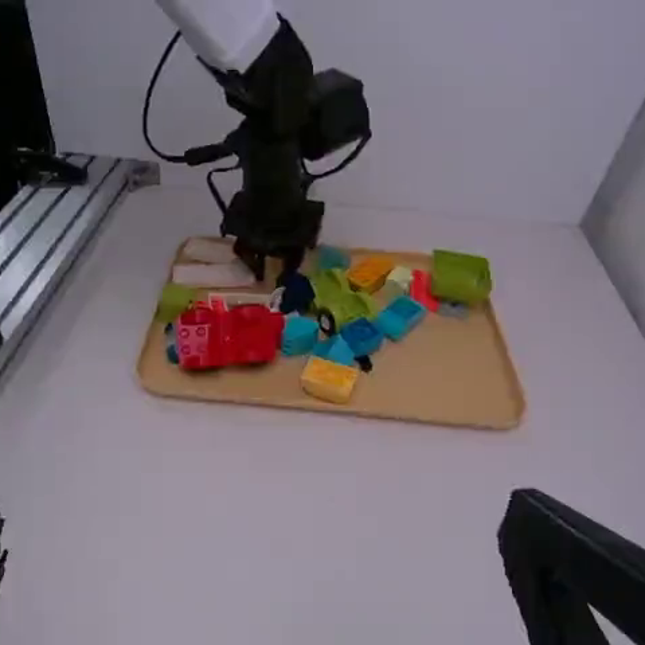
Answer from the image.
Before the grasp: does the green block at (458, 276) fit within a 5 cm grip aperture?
No
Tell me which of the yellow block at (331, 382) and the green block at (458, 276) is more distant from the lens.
The green block
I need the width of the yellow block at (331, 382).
4.9 cm
